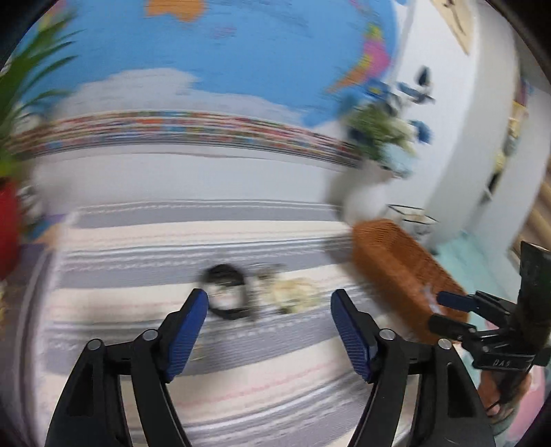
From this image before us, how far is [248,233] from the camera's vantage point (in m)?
0.376

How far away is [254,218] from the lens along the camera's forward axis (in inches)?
16.10

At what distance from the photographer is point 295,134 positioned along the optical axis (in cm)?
38.8

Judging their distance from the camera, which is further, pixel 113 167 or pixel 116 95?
pixel 113 167

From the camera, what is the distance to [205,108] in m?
0.294

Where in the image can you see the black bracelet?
(226, 292)

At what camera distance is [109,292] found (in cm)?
21.0

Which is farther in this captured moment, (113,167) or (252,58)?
(113,167)

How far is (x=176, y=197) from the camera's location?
1.237 ft

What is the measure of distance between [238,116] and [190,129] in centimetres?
8.5

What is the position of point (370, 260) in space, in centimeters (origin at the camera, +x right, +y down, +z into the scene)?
(16.5, 4.2, 32.5)

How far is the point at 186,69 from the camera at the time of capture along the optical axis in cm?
23.8

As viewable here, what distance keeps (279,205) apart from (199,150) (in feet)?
0.680

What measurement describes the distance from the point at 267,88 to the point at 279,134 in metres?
0.096

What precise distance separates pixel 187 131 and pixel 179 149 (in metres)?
0.035

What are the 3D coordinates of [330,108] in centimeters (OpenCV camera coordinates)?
(12.2, -26.2, 37.1)

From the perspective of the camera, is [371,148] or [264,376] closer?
[264,376]

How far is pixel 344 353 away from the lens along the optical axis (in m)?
0.234
